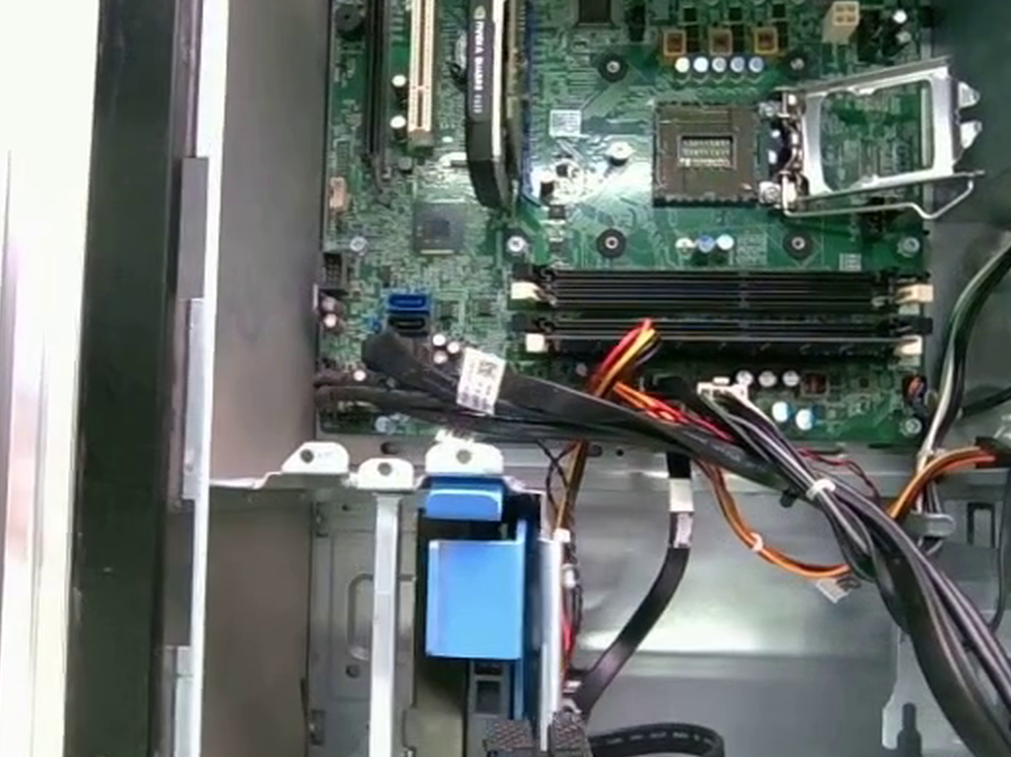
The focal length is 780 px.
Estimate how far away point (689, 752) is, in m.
0.196
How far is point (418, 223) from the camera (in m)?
0.321
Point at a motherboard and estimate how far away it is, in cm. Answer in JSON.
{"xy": [561, 151], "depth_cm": 31.9}
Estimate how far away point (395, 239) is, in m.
0.322
